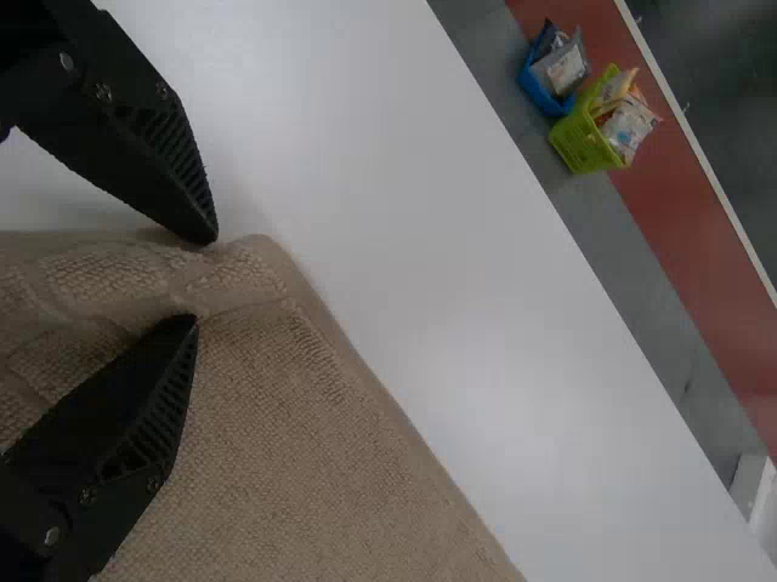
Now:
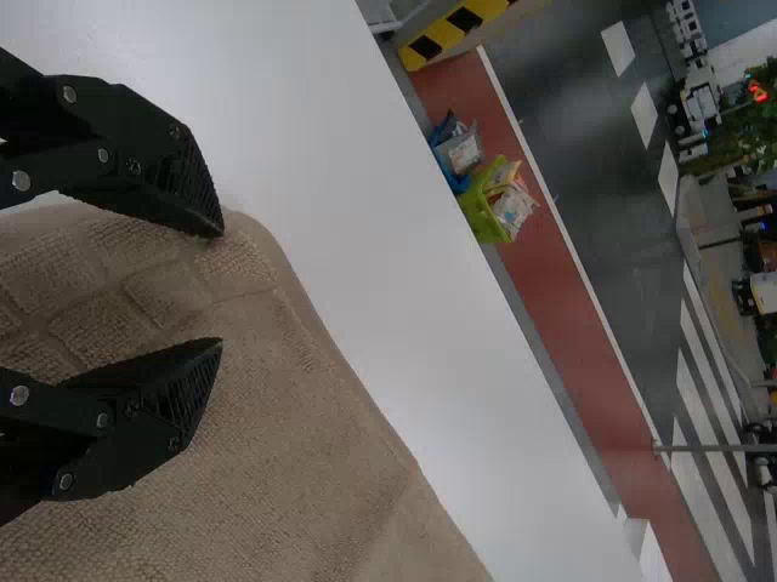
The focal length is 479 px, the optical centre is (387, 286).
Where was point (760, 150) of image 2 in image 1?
out of view
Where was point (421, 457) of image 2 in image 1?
[453, 484]
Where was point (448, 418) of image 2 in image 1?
[495, 428]
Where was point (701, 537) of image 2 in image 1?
out of view
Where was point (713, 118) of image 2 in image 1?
out of view
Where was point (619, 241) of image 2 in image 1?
[773, 151]
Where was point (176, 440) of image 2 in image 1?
on the gripper
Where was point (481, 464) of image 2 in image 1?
[545, 481]
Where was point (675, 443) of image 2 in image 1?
out of view
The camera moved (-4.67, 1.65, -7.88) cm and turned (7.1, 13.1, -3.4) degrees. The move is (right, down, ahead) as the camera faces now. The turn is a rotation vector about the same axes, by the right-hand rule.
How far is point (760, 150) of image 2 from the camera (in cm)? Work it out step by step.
Same point in image 1: out of view, so can't triangulate
Estimated depth ≈ 698.4 cm
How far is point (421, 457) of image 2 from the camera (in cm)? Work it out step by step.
Same point in image 1: (453, 484)
Lens distortion: small
Corrected for the turn = (453, 484) rotated by (-7.1, -13.1, 3.4) degrees = (329, 558)
Shift in y = 558 - 457 = 101 px
Pixels from centre = 558 - 286 = 272 px
Depth = (focal length * move down - pixels from centre * move ahead) / shift = (479 * 1.65 - 272 * (-7.88)) / 101 = (790.35 - (-2143.36)) / 101 = 2933.71 / 101 = 29.0 cm
